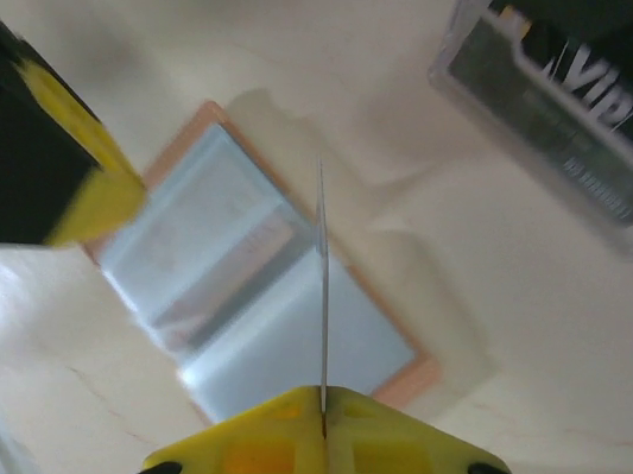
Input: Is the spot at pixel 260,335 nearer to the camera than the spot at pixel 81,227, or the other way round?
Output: The spot at pixel 81,227.
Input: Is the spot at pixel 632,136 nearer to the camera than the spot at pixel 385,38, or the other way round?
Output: The spot at pixel 632,136.
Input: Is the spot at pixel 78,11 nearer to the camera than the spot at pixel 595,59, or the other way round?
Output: The spot at pixel 595,59.
